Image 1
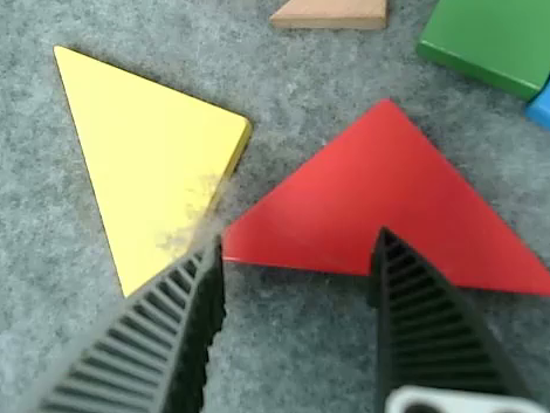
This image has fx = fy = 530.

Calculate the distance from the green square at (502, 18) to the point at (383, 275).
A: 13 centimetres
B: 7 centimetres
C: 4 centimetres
B
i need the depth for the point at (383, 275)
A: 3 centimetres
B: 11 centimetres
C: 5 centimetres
B
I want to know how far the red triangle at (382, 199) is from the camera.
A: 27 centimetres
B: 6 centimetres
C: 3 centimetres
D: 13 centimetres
D
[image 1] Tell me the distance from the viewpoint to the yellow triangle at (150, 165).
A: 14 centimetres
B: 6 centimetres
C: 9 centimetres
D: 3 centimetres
A
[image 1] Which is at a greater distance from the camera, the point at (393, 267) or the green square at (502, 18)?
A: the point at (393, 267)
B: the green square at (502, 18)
B
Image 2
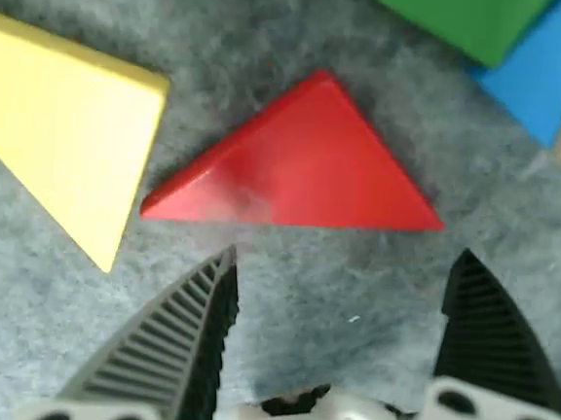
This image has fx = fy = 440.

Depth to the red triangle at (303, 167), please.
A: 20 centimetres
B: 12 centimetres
B
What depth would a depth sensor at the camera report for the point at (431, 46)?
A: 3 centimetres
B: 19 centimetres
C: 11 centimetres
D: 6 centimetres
C
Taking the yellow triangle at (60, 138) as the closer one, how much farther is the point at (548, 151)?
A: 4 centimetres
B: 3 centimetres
B
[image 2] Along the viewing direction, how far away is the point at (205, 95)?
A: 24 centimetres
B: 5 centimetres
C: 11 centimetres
C
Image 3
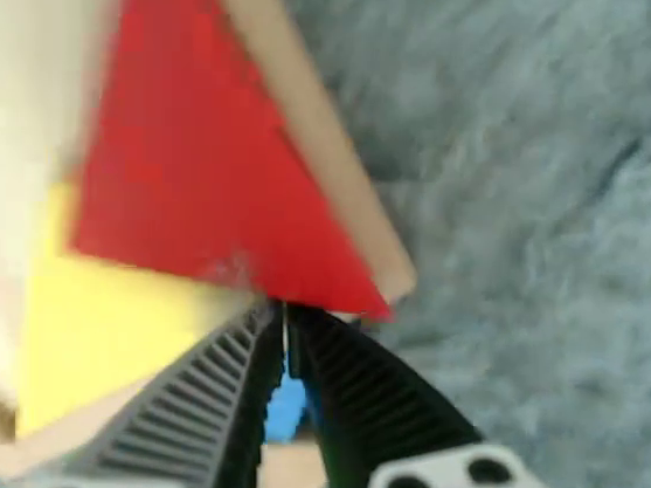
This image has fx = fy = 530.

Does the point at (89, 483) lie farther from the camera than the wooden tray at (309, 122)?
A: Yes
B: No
B
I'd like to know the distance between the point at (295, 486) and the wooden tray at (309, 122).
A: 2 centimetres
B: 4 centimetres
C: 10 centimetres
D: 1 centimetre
C
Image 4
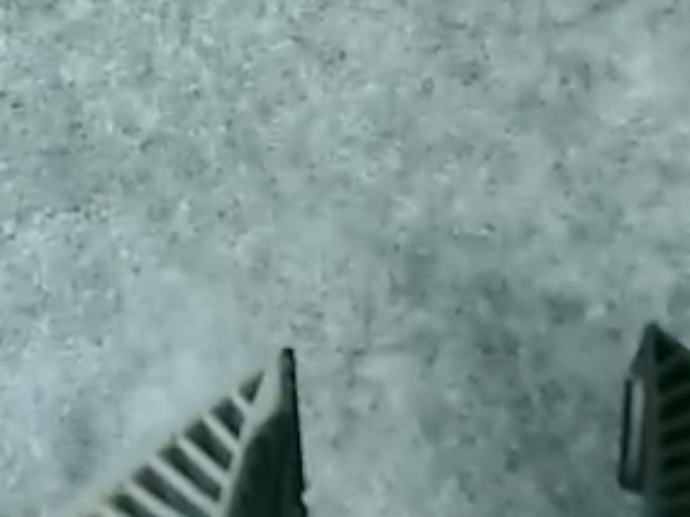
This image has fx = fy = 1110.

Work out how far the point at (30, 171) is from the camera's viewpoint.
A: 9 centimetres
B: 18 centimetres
B
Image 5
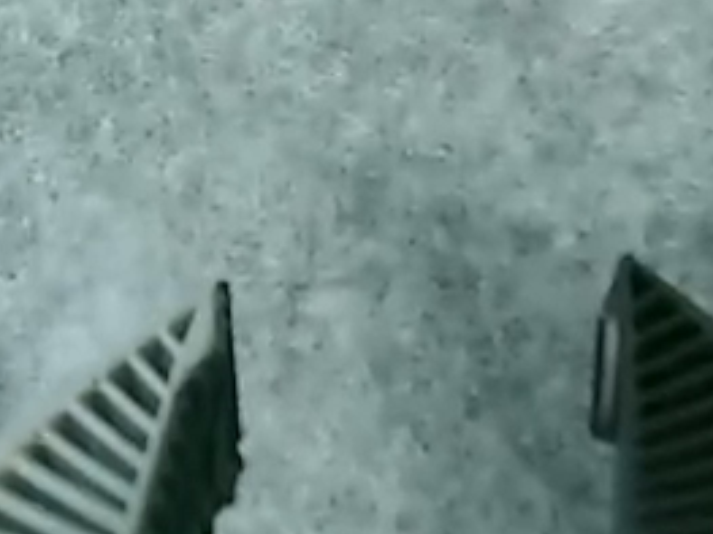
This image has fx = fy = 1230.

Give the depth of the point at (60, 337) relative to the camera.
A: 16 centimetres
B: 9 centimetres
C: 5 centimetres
A
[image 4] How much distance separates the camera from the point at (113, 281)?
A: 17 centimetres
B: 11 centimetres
A
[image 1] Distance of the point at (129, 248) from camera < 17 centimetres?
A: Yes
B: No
A
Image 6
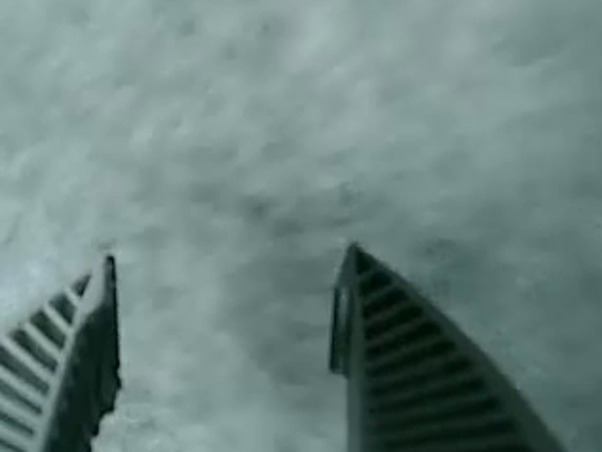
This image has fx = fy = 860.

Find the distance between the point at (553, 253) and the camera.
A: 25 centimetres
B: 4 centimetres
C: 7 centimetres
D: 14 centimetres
D
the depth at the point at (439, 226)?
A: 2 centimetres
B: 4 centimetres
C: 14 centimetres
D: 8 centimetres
C
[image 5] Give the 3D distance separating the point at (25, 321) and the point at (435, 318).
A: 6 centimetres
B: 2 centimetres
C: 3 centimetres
A
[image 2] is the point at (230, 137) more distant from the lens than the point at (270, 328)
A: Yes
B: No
B
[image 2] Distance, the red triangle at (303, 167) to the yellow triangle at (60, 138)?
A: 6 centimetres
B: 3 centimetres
A
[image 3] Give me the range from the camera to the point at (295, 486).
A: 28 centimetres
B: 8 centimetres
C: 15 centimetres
C
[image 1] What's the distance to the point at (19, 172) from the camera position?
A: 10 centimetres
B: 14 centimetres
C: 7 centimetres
B
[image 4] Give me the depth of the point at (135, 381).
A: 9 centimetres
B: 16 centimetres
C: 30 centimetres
B
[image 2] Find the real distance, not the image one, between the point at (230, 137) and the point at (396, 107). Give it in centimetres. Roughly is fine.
5 centimetres
